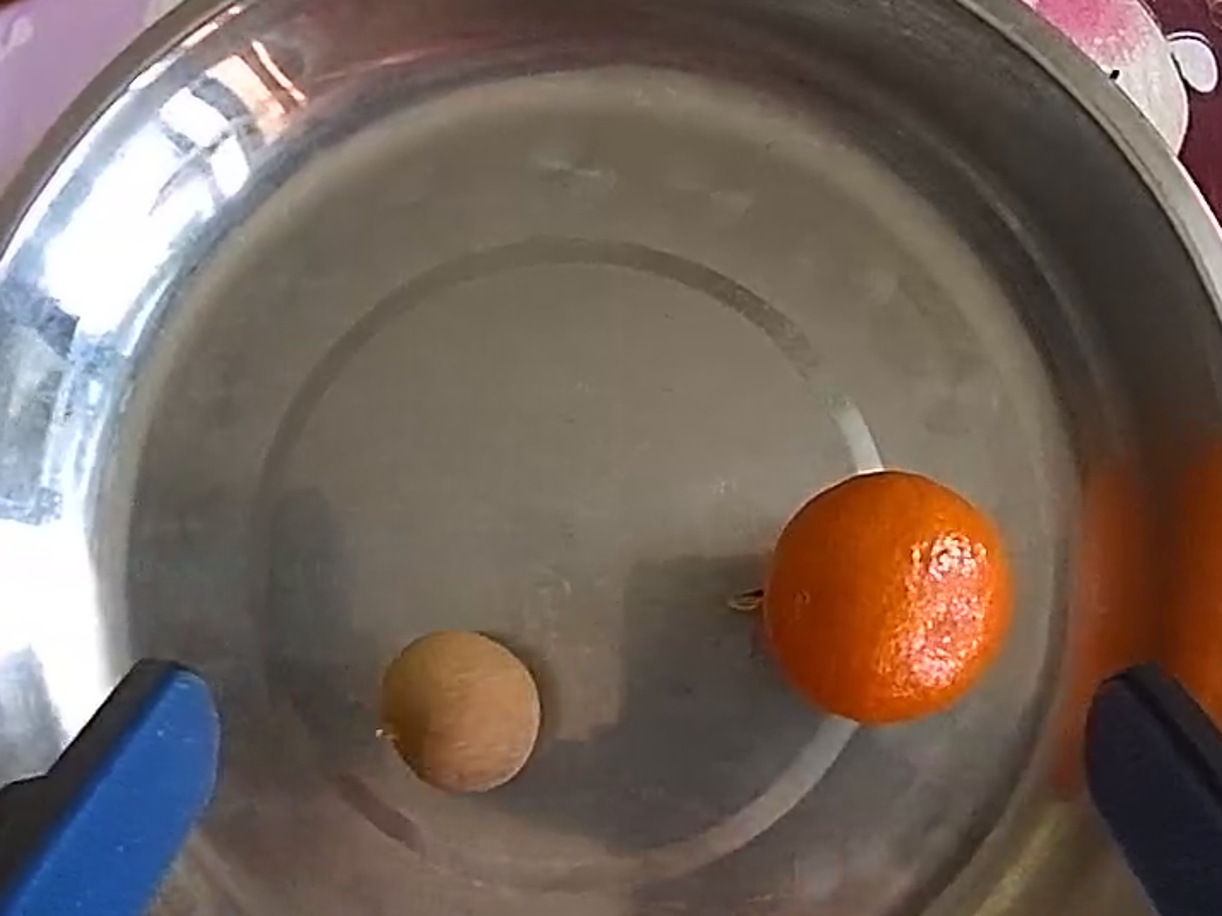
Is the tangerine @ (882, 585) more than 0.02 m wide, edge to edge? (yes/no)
Yes

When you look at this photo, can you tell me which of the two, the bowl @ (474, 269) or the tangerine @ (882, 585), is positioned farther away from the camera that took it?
That would be the bowl.

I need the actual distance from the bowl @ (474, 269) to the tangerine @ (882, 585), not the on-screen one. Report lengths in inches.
3.8 in or so.

